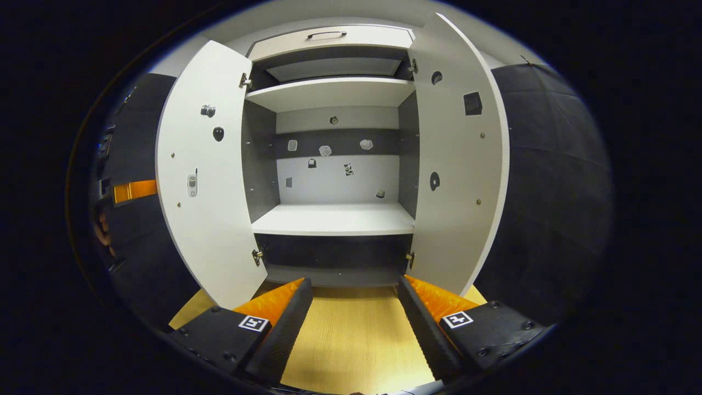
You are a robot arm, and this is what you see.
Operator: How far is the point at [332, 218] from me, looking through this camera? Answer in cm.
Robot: 52.7 centimetres
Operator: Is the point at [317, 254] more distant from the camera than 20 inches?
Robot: yes
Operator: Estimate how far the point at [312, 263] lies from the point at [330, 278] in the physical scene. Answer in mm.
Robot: 104 millimetres
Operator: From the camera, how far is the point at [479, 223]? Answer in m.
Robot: 0.182 metres
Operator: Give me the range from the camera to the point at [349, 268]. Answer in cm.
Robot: 53.9 centimetres
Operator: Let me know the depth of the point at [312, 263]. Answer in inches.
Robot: 22.2 inches
